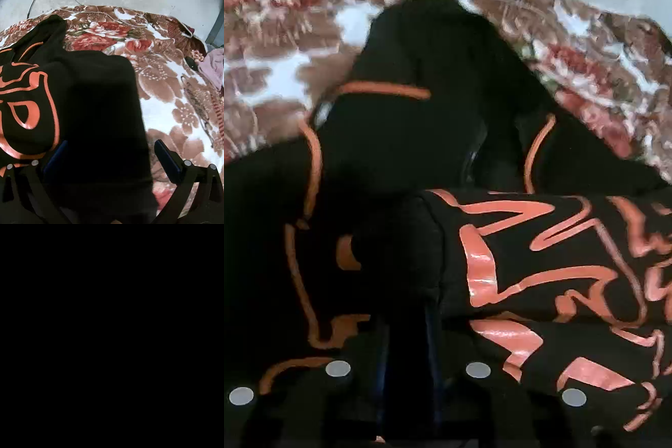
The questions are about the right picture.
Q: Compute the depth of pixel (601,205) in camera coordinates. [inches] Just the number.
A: 8.1
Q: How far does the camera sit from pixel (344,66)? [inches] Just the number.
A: 12.9
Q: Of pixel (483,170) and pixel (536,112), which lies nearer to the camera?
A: pixel (483,170)
